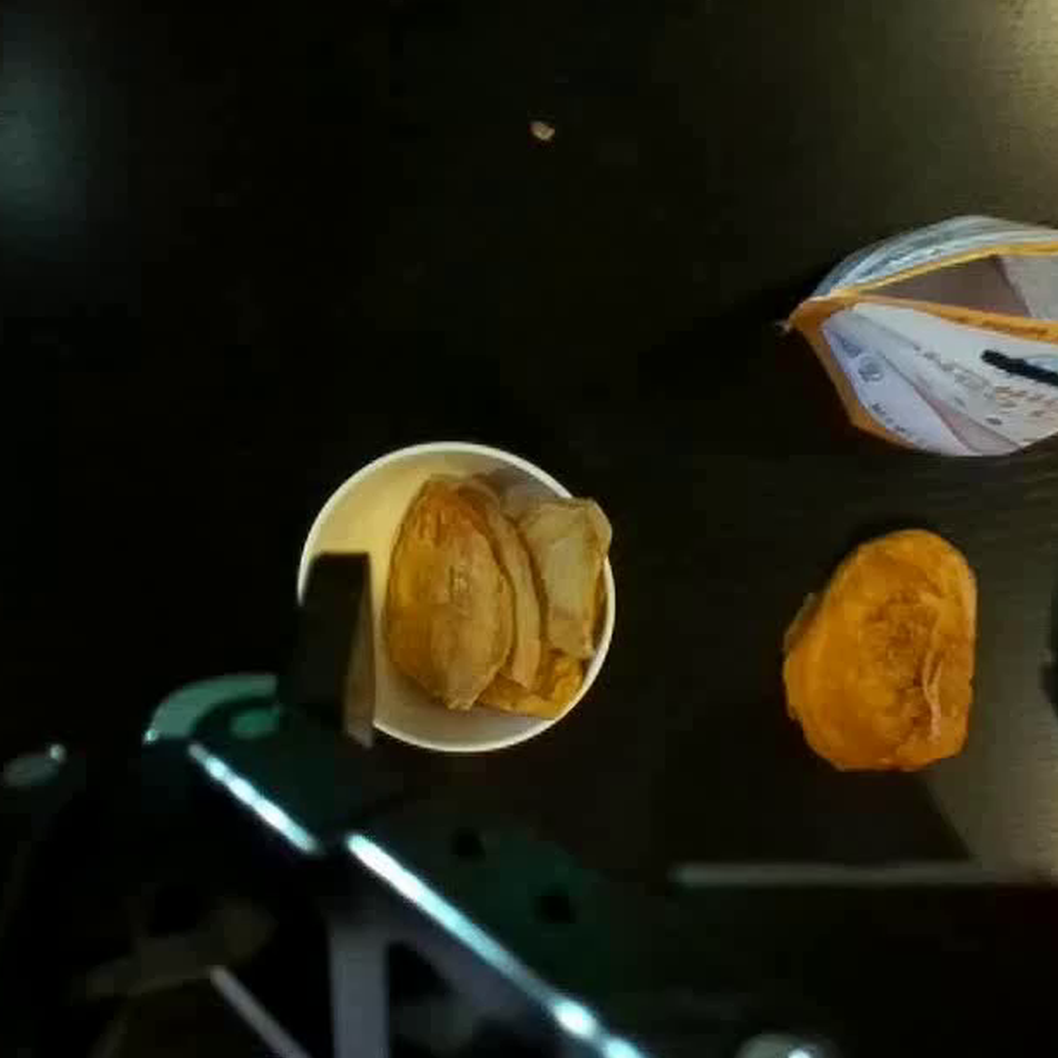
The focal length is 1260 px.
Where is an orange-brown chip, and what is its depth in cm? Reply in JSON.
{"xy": [881, 636], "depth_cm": 49.2}
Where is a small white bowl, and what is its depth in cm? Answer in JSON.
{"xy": [491, 728], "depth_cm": 46.7}
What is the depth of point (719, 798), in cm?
52.0
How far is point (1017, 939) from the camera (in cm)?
9.0
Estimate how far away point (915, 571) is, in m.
0.484
